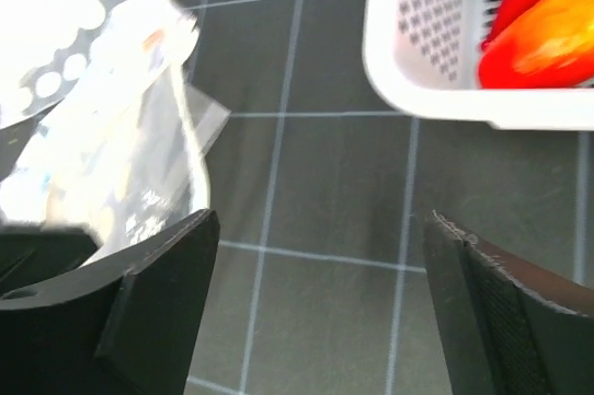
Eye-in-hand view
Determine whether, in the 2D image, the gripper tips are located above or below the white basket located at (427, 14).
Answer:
below
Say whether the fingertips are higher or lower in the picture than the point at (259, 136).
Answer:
lower
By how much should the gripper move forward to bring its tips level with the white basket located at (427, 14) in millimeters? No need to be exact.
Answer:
139 millimeters
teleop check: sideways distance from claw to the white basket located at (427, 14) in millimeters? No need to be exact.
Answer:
right by 59 millimeters
